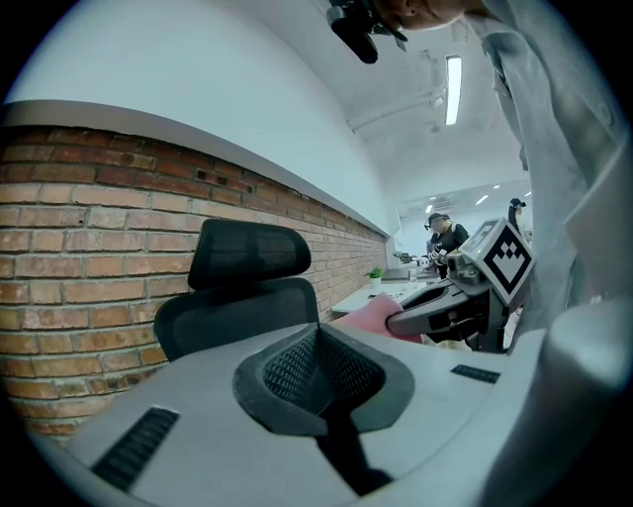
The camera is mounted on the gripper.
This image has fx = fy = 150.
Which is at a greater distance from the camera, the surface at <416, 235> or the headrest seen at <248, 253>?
The surface at <416, 235>.
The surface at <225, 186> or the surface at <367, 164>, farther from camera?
That's the surface at <367, 164>.
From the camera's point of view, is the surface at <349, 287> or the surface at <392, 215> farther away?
Probably the surface at <392, 215>.
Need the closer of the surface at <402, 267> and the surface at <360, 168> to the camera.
the surface at <360, 168>
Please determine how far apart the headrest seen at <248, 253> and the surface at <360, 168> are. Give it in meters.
~1.78 meters
